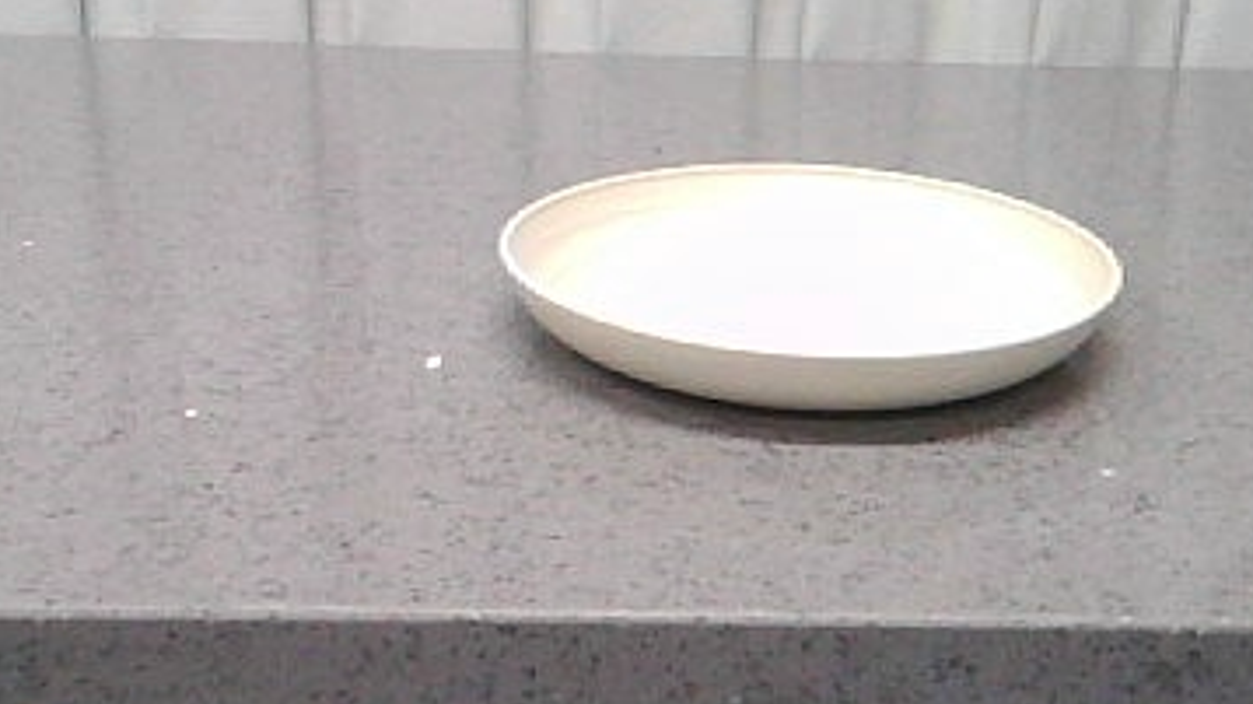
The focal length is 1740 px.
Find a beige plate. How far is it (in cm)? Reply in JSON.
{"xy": [813, 278], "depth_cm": 59.3}
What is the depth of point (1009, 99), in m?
0.910
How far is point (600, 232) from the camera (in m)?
0.599
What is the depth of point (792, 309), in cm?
57.0
